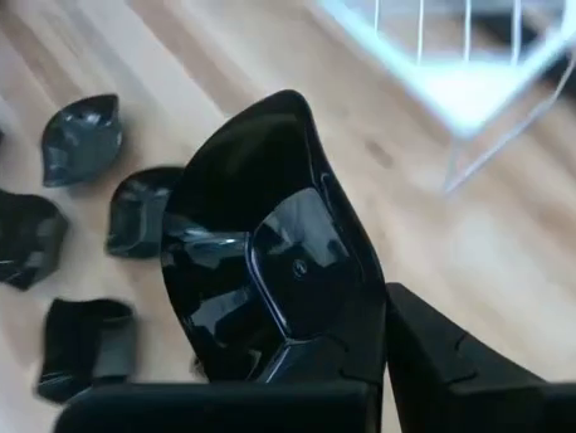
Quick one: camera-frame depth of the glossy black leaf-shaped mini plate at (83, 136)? Around 397 mm.
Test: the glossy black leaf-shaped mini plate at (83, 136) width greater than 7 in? No.
